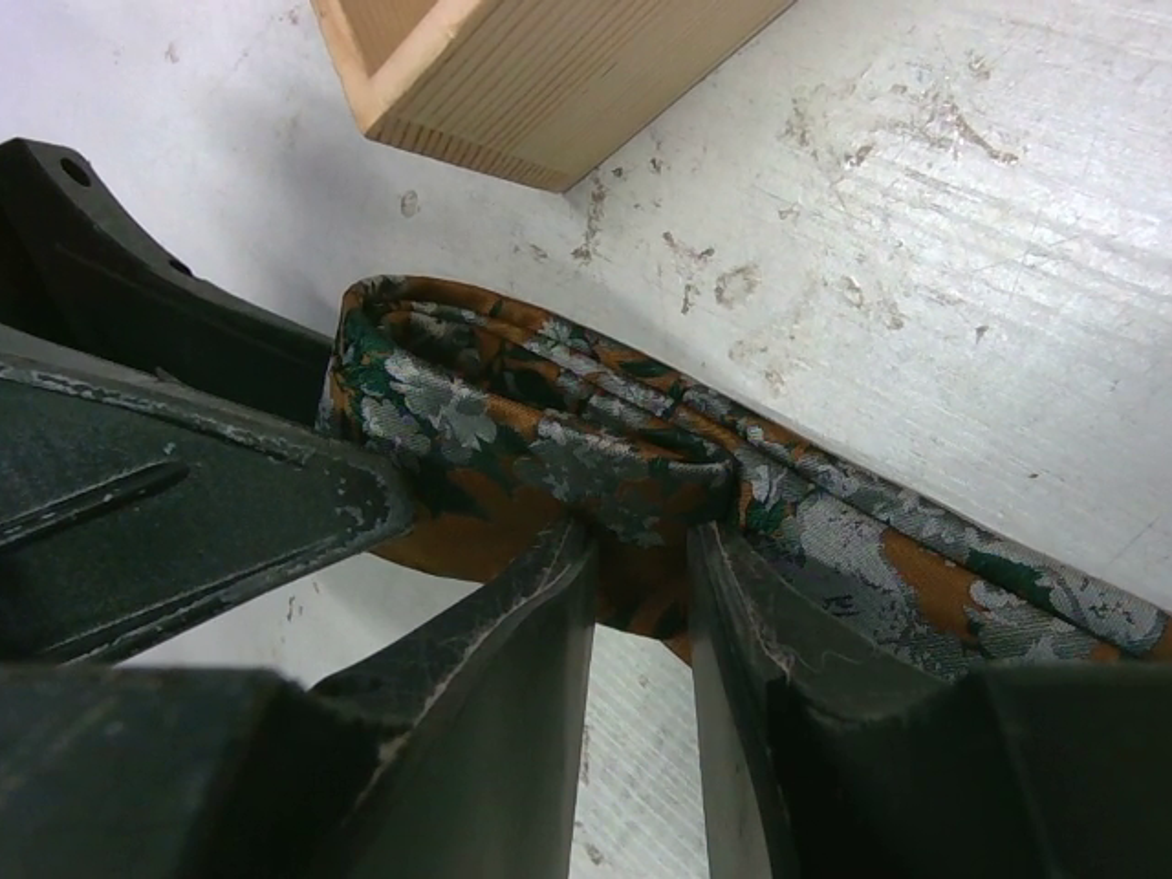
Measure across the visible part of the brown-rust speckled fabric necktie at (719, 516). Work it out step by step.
Actual size: about 14.4 cm
Edges: (328, 390), (1161, 658)
Size in the image = sqrt((1161 - 328)^2 + (658 - 390)^2) = 875 px
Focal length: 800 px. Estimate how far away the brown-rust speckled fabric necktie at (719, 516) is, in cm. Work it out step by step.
Distance from the camera = focal length * actual size / size in the image = 800 * 14.4 / 875 = 13.2 cm
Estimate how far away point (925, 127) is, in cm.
13.5
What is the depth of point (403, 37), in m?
0.136
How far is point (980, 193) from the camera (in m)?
0.130
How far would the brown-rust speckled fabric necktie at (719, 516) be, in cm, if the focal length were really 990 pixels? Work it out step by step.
Distance from the camera = focal length * actual size / size in the image = 990 * 14.4 / 875 = 16.3 cm
